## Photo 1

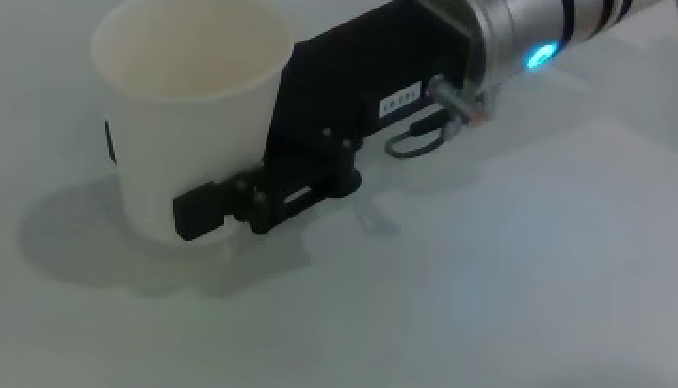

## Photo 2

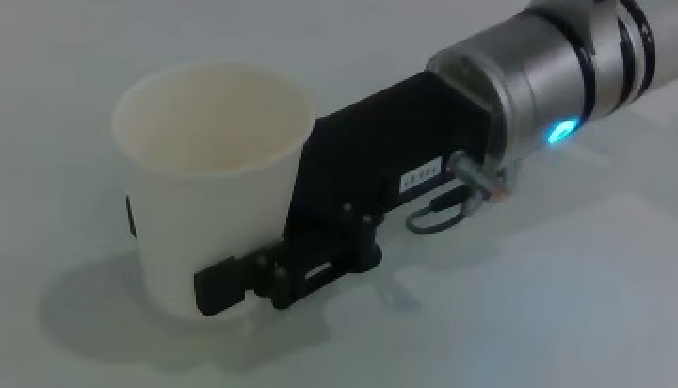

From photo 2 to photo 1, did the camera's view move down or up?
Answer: down
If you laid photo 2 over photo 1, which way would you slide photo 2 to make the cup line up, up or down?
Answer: up
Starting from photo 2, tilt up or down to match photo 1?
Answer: down
